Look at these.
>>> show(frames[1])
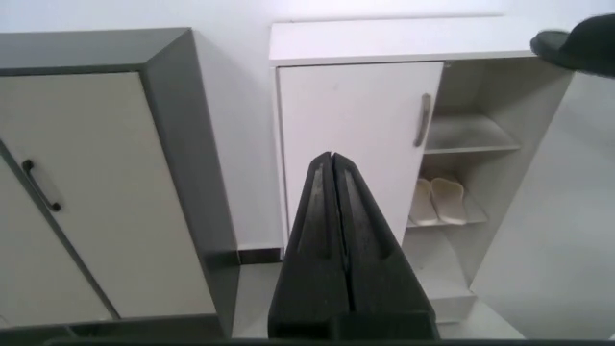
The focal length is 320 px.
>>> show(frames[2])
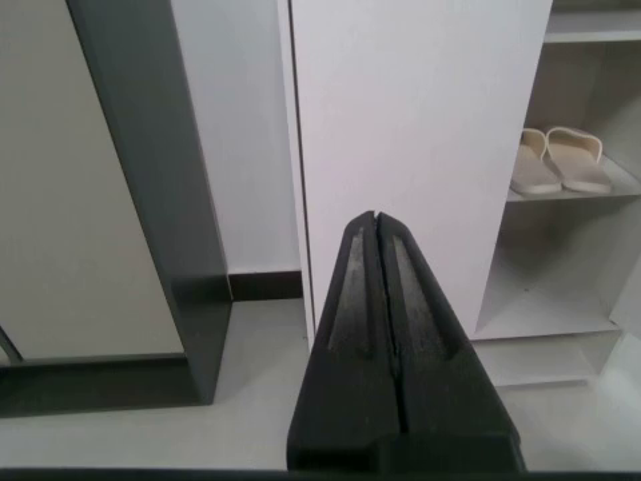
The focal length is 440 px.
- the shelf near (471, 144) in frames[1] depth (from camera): 61.2 cm
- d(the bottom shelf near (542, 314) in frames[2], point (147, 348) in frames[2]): 59.6 cm
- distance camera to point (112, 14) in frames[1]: 60.0 cm
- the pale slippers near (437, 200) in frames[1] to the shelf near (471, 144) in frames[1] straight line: 18.4 cm
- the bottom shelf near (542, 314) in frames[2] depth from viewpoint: 66.1 cm
